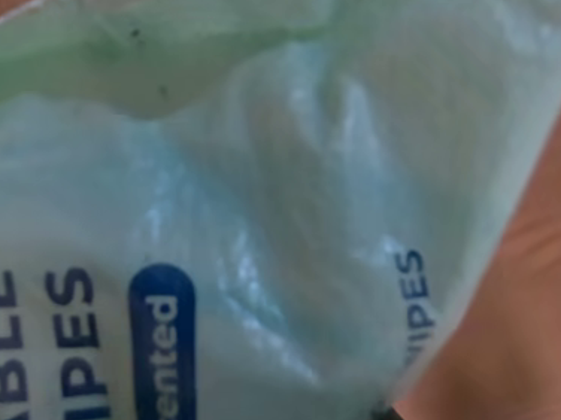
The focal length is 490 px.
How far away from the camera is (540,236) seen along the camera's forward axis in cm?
53.3

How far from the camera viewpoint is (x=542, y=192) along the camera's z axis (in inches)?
21.39

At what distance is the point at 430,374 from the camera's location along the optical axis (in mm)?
423

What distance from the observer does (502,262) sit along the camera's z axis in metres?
0.49

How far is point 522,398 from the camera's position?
1.609 ft

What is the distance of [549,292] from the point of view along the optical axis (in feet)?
1.75

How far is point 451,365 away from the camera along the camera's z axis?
0.44 metres
